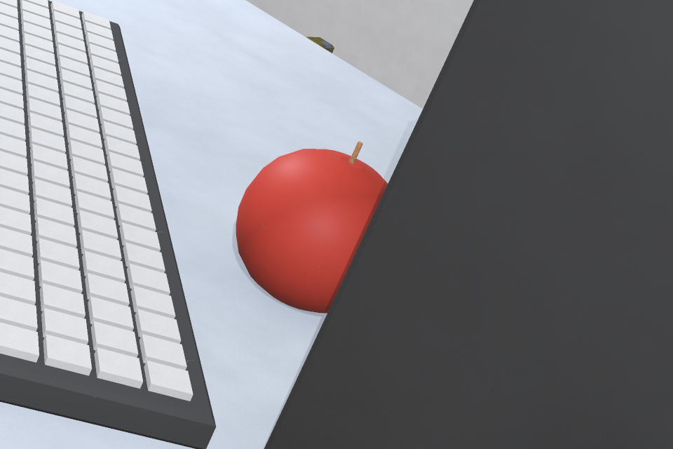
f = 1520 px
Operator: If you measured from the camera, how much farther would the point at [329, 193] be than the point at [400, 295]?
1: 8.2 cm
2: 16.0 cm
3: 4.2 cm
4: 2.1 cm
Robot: 2
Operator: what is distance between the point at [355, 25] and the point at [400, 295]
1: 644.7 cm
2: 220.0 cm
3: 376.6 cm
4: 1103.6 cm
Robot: 3
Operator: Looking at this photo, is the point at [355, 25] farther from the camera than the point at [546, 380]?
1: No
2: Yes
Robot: 2
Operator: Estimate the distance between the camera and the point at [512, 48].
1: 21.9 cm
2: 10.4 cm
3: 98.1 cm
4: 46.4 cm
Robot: 4
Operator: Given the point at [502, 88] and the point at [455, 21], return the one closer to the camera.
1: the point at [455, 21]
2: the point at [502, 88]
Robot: 2
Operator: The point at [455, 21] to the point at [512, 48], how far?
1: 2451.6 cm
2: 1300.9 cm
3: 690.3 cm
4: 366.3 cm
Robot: 4
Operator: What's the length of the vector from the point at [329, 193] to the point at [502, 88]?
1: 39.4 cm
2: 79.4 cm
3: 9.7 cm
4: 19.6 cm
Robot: 4
